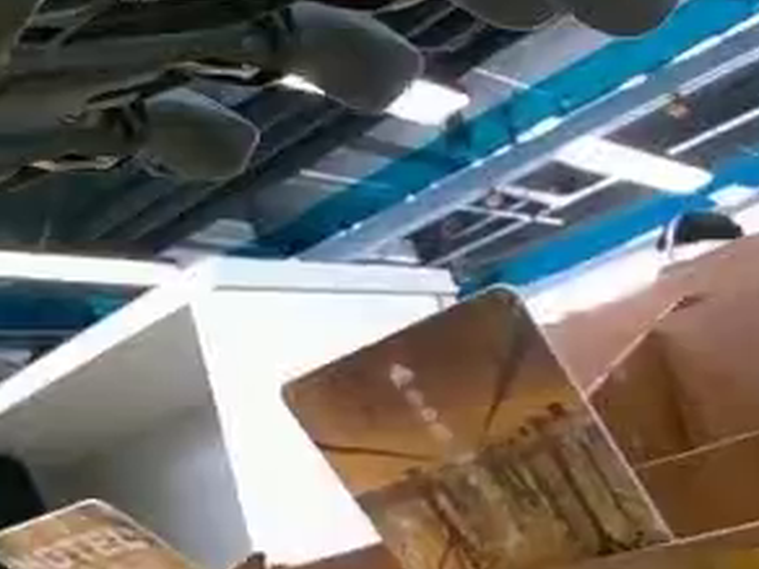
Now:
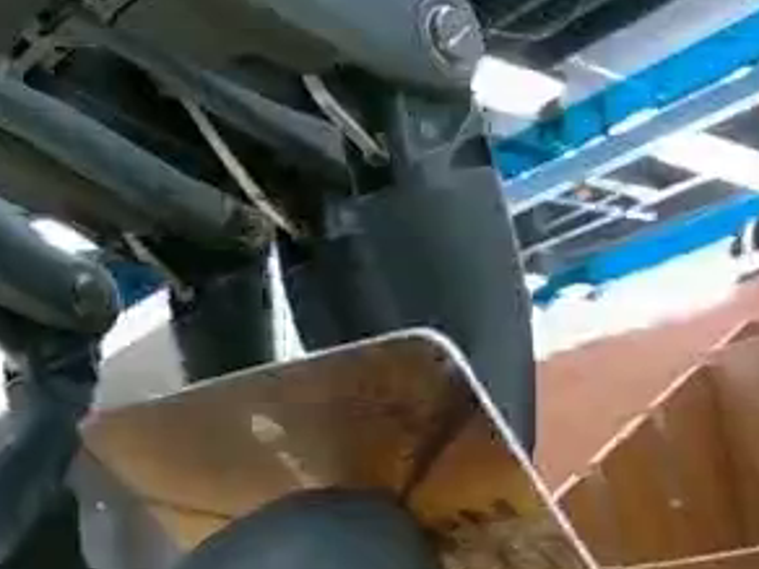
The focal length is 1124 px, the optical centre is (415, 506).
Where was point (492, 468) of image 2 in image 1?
[548, 381]
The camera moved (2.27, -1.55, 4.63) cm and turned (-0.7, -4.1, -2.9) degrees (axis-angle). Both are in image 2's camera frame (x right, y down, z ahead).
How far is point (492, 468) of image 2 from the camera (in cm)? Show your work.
Match in image 1: (548, 381)
Lens distortion: small
Without the rotation = (548, 381) rotated by (0.7, 4.1, 2.9) degrees = (637, 375)
Shift in x = 637 - 492 = 145 px
Pixels from centre = 637 - 415 = 222 px
Depth = (focal length * move right - pixels from centre * move ahead) / shift = (1124 * 2.27 - 222 * 4.63) / 145 = (2551.48 - 1027.86) / 145 = 1523.62 / 145 = 10.5 cm
